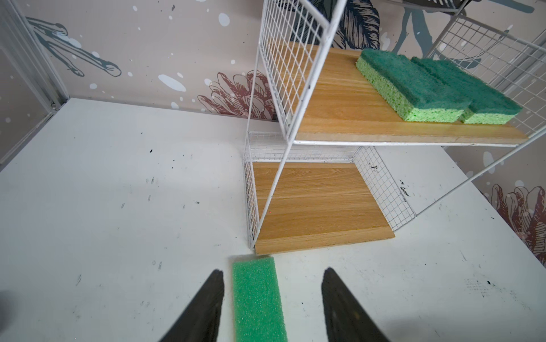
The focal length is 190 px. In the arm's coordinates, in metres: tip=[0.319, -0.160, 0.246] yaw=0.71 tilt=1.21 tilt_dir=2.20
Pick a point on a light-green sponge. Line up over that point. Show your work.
Light-green sponge: at (256, 298)
Where the gripper would land: (235, 325)
Gap right in the image ≈ 0.027 m
Gap up in the image ≈ 0.028 m
Image right, in the arm's axes = (cos(yaw), sin(yaw)) = (cos(0.71), sin(0.71)) = (0.758, 0.652)
Image up, in the arm's axes = (-sin(yaw), cos(yaw)) = (-0.652, 0.758)
Move = gap right × image right + gap up × image up = 0.027 × (0.758, 0.652) + 0.028 × (-0.652, 0.758) = (0.002, 0.039) m
New position = tip + move = (0.319, -0.160) + (0.002, 0.039) = (0.321, -0.121) m
Length of the move = √(0.002² + 0.039²) = 0.039 m
Lined up before the move (within 0.02 m)? 0.039 ≥ 0.02, so no
